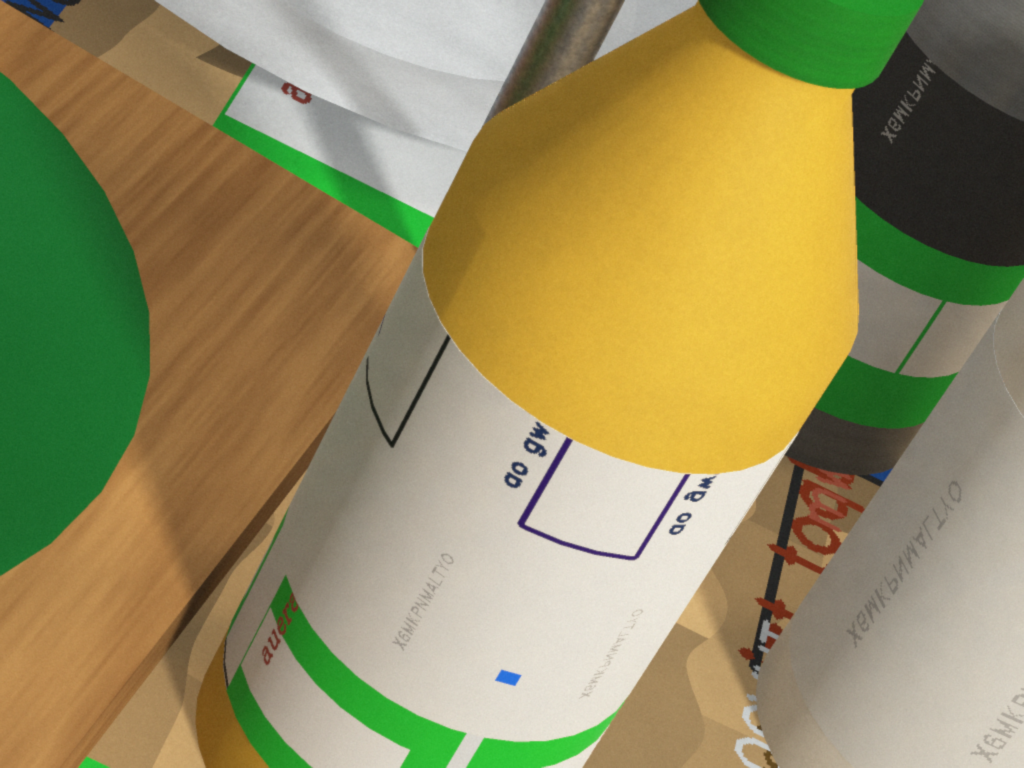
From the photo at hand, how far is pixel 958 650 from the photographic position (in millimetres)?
498

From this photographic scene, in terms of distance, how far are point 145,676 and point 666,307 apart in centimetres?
13.9

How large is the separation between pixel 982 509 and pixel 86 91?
211 mm

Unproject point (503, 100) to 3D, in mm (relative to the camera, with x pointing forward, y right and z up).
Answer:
(554, -2, 57)

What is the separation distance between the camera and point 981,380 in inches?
19.37

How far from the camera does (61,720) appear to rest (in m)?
0.448

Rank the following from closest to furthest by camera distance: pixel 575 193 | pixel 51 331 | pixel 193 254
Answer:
1. pixel 575 193
2. pixel 51 331
3. pixel 193 254

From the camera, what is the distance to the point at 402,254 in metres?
0.580

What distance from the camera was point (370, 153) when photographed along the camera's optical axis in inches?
24.89

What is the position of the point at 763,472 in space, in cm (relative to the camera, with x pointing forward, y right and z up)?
(42.2, 3.9, -1.4)

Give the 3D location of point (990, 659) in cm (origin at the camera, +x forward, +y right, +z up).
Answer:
(49.5, 8.6, -4.9)

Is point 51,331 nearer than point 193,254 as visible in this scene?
Yes

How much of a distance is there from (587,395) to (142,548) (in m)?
0.118

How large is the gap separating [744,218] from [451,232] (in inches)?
1.83

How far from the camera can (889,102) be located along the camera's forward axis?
0.566 meters

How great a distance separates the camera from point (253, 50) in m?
0.613

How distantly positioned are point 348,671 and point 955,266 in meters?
0.193

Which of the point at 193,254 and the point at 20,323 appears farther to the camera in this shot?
the point at 193,254

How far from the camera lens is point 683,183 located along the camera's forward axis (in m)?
0.390

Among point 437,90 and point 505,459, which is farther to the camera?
point 437,90

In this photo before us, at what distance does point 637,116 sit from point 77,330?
146mm

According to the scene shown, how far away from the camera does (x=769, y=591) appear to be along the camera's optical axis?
1.882 feet

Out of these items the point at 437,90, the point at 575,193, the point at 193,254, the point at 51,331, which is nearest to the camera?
the point at 575,193
